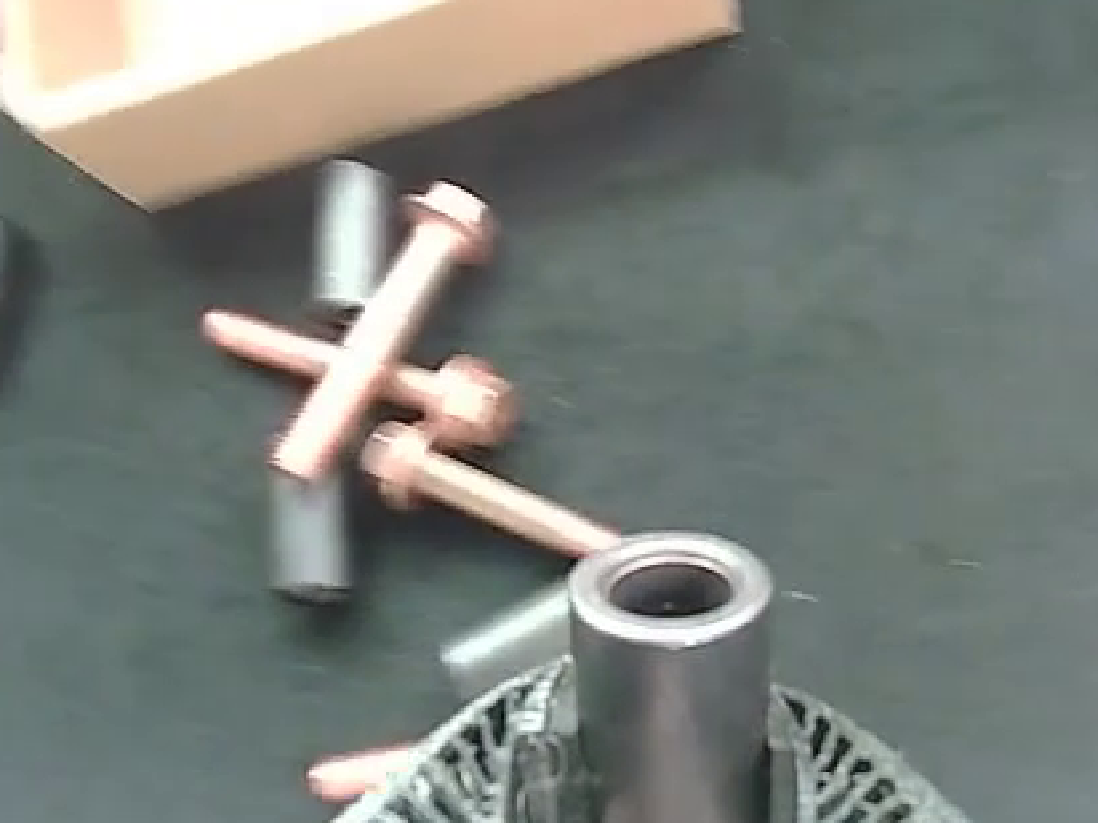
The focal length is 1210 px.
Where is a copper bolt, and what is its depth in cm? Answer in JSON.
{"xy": [454, 225], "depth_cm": 28.6}
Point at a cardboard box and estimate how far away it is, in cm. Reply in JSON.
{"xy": [275, 59], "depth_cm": 27.1}
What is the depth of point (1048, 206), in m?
0.28
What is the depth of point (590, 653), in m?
0.11
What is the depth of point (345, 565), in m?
0.28
